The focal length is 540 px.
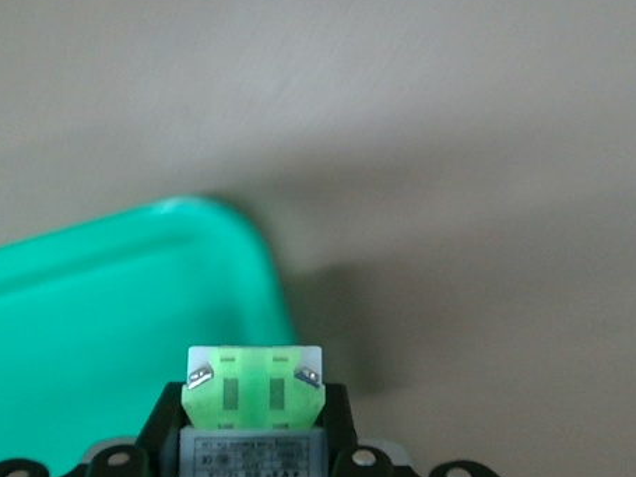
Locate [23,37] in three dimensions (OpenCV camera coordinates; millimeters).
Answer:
(-139, -95, 242)

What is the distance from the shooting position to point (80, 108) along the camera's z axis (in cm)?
24.9

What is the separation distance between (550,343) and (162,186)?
202 millimetres

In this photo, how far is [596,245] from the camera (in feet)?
0.858

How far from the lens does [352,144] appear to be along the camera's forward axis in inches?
9.93

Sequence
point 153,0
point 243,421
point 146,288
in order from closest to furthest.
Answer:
point 243,421, point 153,0, point 146,288

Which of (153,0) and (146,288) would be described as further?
(146,288)

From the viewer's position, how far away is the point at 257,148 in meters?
0.252

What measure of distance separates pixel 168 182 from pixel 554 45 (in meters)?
0.188

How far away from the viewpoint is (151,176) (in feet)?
0.836

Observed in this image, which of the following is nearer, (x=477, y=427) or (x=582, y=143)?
(x=582, y=143)

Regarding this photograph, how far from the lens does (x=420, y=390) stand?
0.276 meters

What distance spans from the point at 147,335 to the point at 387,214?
0.437 ft

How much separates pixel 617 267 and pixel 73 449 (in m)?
0.288

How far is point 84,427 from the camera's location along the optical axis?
0.281m

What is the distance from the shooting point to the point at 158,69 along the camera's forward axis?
245 millimetres

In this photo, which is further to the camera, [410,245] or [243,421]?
[410,245]

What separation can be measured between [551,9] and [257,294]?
18.3 centimetres

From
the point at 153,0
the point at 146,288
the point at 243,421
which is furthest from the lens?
the point at 146,288

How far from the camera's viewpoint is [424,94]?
248mm

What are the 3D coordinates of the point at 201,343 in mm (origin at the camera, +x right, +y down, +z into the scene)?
(-59, 53, 274)

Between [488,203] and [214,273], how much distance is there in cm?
13.4

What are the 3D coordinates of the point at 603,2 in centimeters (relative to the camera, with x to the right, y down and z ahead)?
(12.6, -10.5, 24.0)
